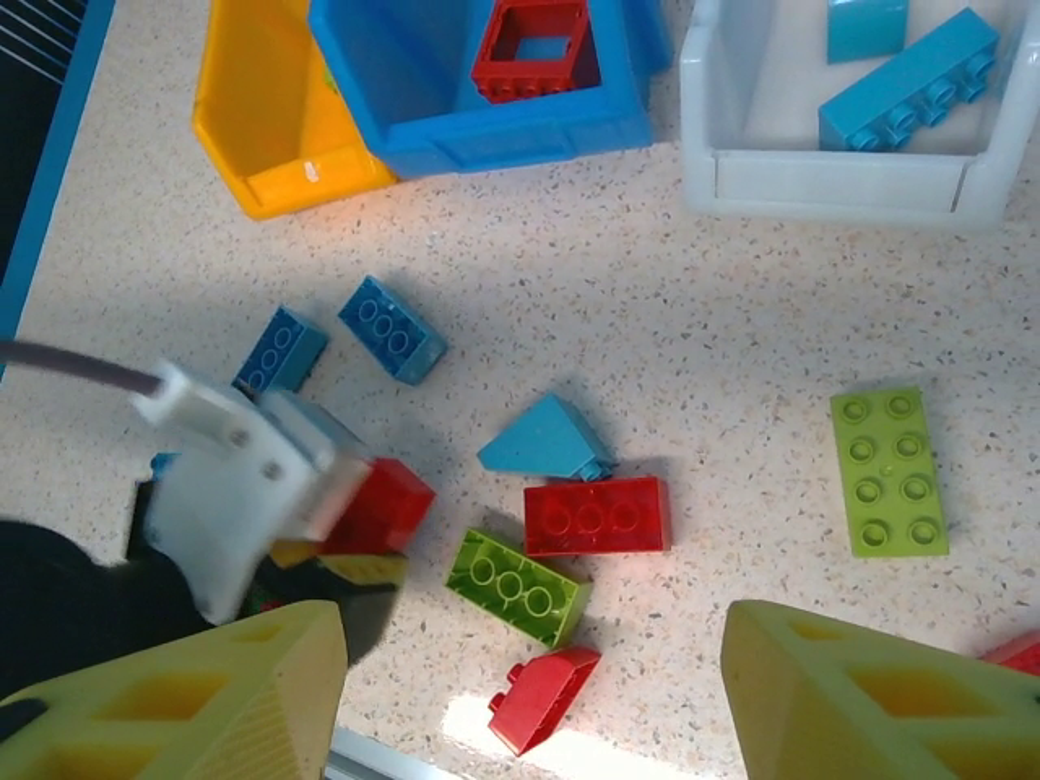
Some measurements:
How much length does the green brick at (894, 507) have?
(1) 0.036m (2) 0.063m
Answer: 2
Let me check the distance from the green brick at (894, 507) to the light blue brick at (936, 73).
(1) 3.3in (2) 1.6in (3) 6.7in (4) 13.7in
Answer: 3
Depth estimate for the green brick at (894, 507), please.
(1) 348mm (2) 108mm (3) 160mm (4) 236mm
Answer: 4
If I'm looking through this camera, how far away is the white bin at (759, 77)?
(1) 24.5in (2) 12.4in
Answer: 2
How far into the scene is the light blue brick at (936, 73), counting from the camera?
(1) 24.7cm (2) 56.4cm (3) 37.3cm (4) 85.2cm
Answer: 1
